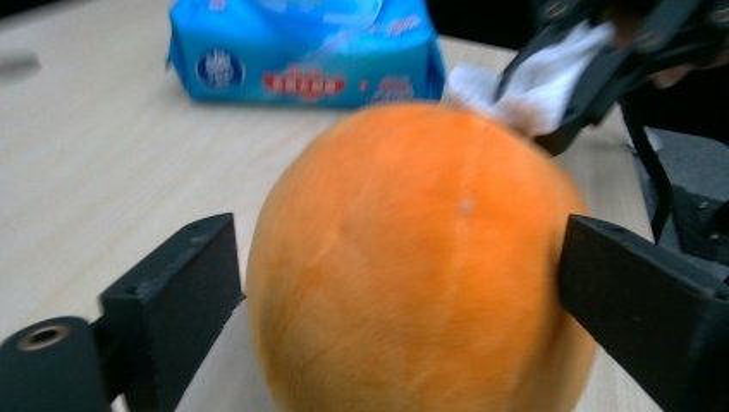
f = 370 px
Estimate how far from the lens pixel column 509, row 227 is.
about 93 millimetres

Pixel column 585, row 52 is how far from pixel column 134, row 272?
about 144 millimetres

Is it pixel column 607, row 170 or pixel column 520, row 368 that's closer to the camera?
pixel column 520, row 368

